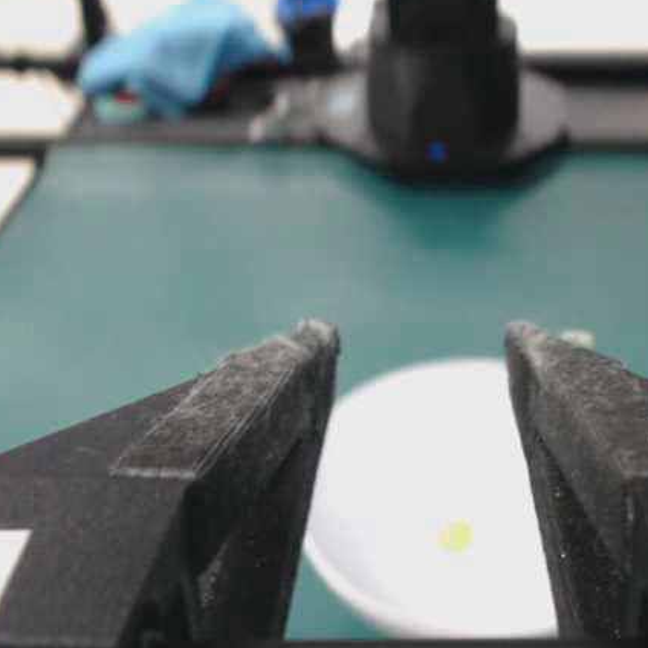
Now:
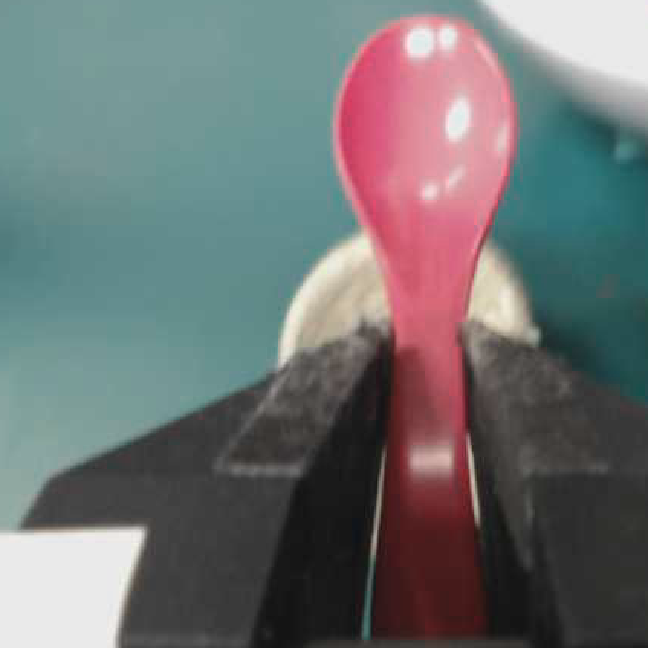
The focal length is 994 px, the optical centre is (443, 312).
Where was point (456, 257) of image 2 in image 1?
out of view
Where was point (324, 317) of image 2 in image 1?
out of view
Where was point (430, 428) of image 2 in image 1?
out of view
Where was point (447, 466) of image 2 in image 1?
out of view
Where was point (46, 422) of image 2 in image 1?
out of view
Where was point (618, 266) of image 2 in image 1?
out of view
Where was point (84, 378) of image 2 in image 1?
out of view
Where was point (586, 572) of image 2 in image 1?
on the gripper
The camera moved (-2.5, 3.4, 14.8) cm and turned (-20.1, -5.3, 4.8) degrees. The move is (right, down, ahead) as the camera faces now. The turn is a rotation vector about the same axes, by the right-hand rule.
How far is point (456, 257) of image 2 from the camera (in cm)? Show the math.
Match in image 1: out of view, so can't triangulate
Estimated depth ≈ 16.6 cm
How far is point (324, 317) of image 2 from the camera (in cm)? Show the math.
Match in image 1: out of view, so can't triangulate
Estimated depth ≈ 25.7 cm
